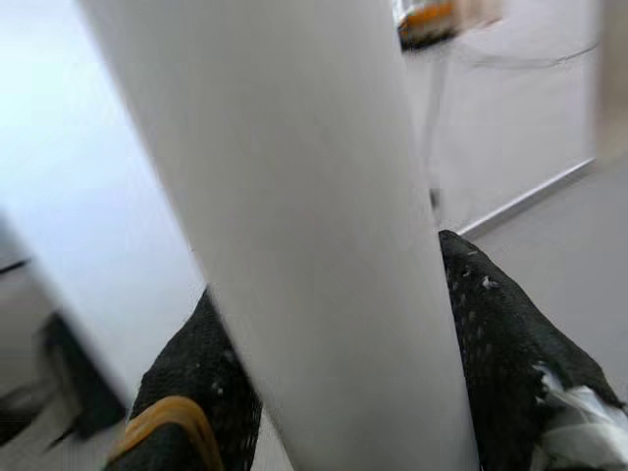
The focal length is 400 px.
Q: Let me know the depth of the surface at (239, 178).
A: About 64 mm
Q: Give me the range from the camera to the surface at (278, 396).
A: About 62 mm
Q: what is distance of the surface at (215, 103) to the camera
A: About 61 mm
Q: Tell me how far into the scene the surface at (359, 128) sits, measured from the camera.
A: About 63 mm
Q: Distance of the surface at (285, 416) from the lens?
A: About 61 mm
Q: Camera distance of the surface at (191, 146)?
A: About 66 mm
